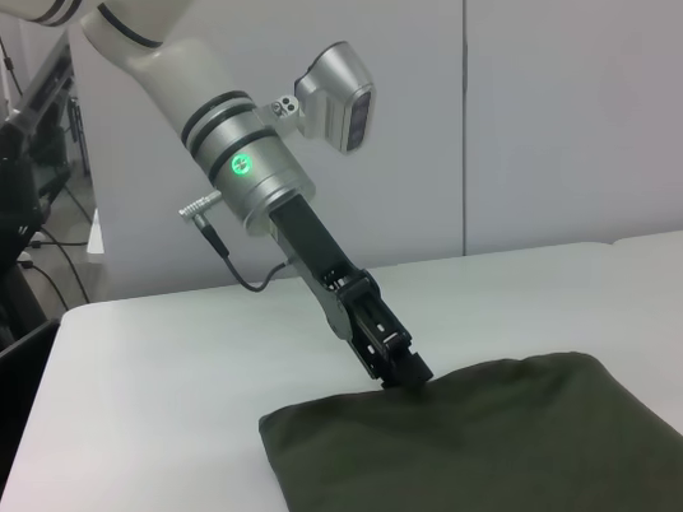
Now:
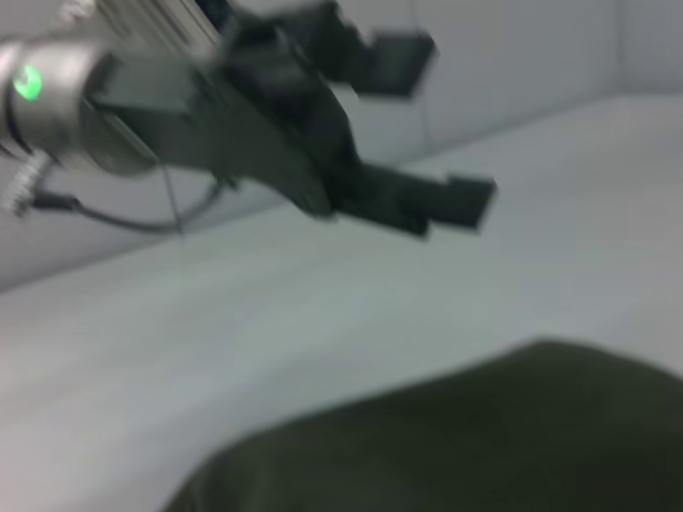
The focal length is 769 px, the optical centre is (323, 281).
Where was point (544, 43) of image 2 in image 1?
out of view
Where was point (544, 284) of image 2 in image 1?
out of view
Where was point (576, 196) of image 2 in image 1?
out of view
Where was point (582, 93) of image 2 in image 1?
out of view
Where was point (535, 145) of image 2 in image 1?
out of view
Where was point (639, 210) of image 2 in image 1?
out of view
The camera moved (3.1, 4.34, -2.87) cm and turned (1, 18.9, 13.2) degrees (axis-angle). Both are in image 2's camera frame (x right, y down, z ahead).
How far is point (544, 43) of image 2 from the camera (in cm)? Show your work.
Match in image 1: out of view, so can't triangulate
Depth ~ 111.2 cm
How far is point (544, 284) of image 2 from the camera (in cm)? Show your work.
Match in image 1: out of view, so can't triangulate
Depth ~ 54.5 cm
